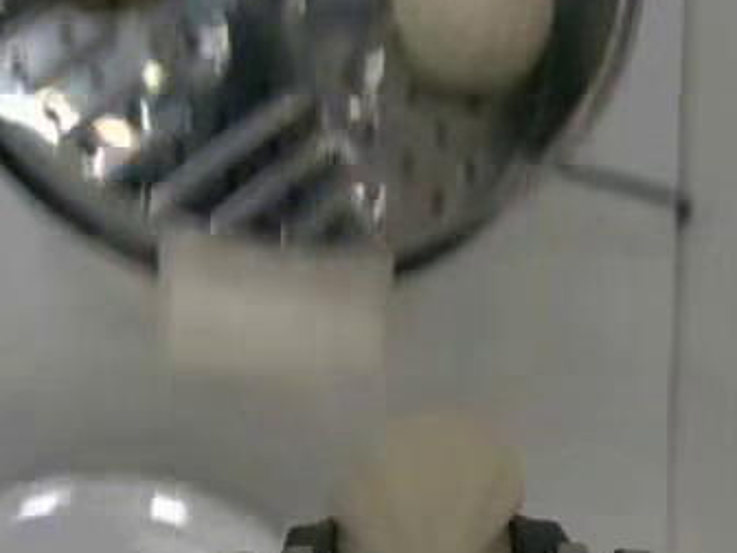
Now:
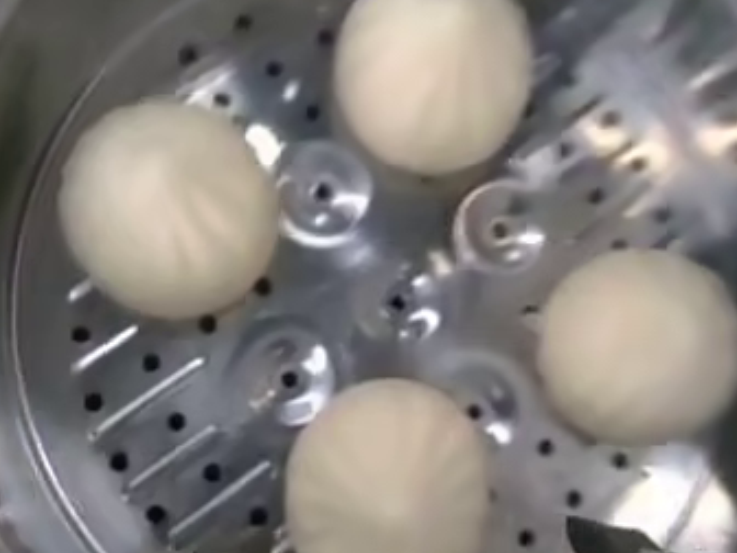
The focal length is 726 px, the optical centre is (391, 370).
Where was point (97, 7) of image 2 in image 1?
out of view
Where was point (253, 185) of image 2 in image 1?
out of view
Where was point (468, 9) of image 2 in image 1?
out of view
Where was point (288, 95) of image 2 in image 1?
out of view
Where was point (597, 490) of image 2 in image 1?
[456, 115]
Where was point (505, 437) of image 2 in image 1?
[376, 78]
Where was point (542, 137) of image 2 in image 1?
out of view
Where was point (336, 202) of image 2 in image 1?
out of view
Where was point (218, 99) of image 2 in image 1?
out of view
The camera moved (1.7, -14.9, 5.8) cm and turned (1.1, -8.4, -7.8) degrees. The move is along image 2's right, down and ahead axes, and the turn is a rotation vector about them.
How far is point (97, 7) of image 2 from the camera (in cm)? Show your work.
Match in image 1: out of view, so can't triangulate
Depth ≈ 24.4 cm
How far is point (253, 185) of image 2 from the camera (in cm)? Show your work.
Match in image 1: out of view, so can't triangulate
Depth ≈ 24.4 cm
